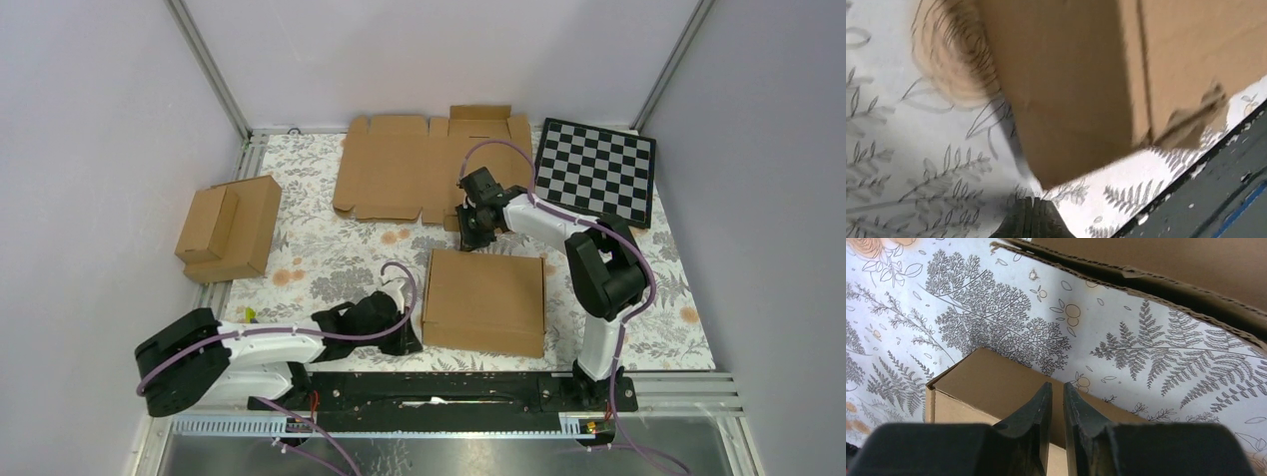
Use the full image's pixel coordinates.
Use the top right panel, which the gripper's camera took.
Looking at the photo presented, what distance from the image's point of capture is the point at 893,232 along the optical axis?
0.12 metres

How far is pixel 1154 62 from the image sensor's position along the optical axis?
81 mm

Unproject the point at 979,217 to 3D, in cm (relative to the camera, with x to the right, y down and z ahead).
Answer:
(-2.8, 3.6, 13.7)

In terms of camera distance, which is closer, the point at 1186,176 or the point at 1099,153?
the point at 1099,153

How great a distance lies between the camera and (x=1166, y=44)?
82mm

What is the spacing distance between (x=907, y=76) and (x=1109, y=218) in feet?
0.38

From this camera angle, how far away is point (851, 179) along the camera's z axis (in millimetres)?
107

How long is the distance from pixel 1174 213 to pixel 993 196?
12.1 cm

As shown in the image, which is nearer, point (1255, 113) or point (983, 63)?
point (983, 63)

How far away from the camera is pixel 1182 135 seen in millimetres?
93

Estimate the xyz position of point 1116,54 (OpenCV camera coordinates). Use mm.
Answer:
(12, -13, 81)

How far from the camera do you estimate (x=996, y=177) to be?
13.8cm

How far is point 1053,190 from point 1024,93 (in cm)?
5.3

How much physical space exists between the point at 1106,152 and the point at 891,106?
6.3cm

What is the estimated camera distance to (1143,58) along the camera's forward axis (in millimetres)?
80

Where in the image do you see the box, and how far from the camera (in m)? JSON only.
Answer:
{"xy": [1198, 13], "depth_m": 0.086}

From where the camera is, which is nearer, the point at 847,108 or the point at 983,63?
the point at 847,108

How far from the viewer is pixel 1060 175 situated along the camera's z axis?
130 mm
